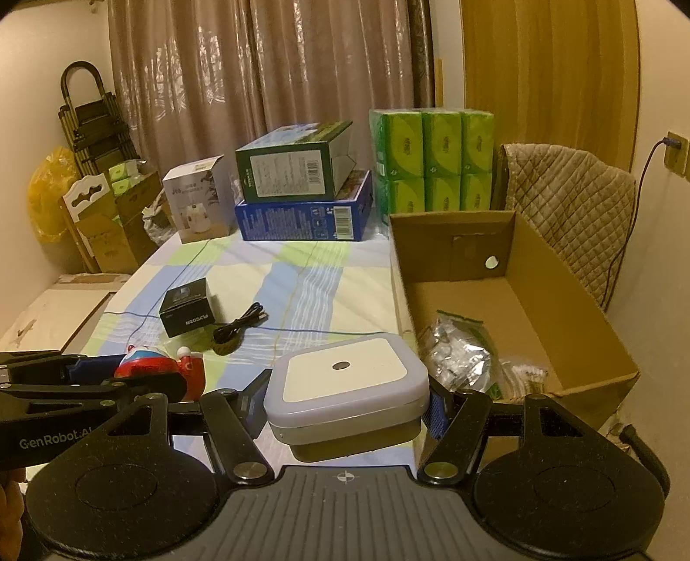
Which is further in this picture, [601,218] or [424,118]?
[601,218]

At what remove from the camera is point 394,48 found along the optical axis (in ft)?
3.920

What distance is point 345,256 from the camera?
2.095 ft

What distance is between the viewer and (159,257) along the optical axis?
2.385ft

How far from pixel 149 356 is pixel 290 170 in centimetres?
52.8

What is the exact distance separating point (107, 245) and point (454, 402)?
5.095ft

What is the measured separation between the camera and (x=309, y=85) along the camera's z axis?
1.385 m

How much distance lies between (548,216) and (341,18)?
1288 mm

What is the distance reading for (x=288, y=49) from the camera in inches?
51.23

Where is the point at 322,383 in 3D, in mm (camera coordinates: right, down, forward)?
(-8, 36, 109)

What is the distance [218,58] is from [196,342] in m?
1.587

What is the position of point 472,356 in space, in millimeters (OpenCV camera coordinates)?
(149, 86, 352)

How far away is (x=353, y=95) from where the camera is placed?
140.1cm

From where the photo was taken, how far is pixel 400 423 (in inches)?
3.87

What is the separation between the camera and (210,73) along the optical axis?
1.387 m

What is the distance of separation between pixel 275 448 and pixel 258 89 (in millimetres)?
1617

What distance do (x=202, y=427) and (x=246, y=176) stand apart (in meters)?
0.644

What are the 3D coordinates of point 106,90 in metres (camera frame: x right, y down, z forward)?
(-1.574, -1.297, 1.449)

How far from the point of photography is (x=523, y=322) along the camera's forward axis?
0.442 m

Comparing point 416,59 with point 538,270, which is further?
point 416,59

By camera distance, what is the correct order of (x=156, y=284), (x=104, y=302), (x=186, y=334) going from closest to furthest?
(x=186, y=334), (x=156, y=284), (x=104, y=302)

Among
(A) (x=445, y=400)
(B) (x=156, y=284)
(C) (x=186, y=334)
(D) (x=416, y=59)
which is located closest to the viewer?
(A) (x=445, y=400)

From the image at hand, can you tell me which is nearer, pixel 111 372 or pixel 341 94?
pixel 111 372
